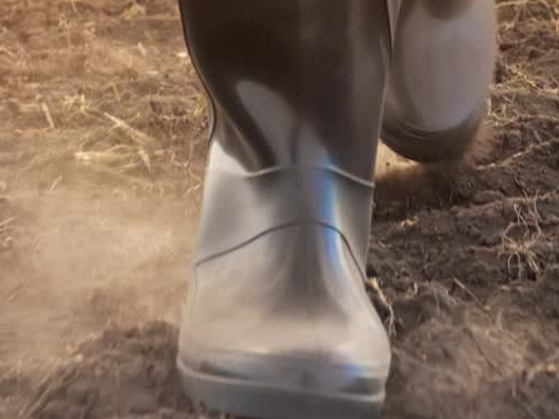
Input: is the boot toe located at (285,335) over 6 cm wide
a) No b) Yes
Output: b) Yes
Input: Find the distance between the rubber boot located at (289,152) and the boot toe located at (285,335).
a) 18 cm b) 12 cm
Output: b) 12 cm
